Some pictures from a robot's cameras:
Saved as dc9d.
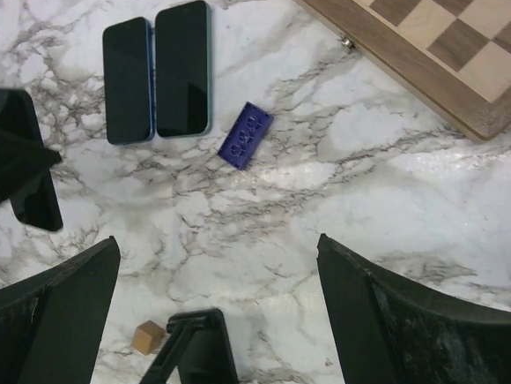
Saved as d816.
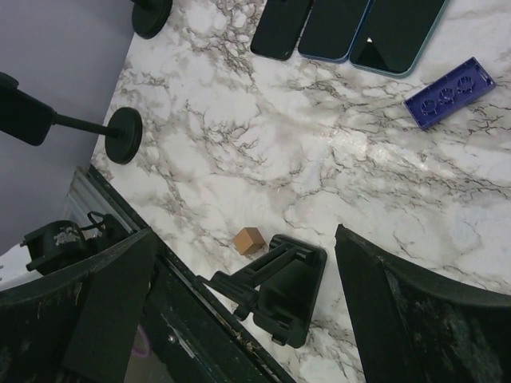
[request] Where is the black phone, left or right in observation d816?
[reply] right
